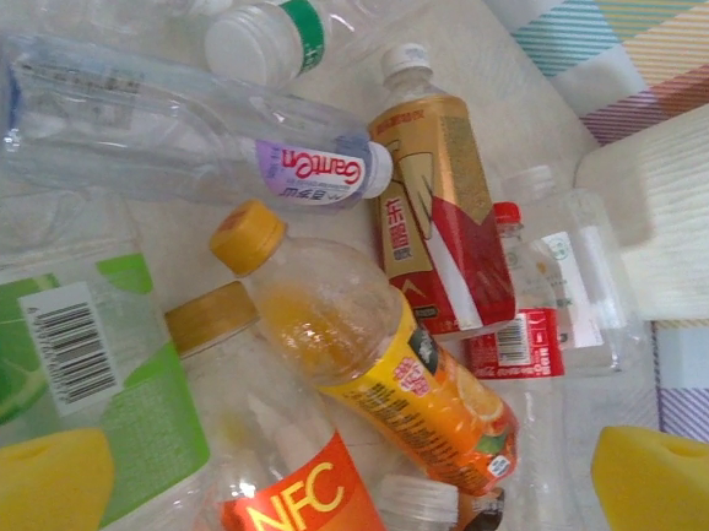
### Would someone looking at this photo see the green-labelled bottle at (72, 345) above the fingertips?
Yes.

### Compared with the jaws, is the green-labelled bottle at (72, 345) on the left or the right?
Left.

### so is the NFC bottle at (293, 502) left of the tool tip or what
Yes.

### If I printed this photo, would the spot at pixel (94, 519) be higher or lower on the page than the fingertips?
Lower.

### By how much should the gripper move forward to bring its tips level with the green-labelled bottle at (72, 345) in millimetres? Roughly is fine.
43 millimetres.

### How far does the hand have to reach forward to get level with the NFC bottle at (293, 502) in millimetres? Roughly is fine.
52 millimetres.

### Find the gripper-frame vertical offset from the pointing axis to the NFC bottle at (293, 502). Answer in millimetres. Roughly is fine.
79 millimetres down.

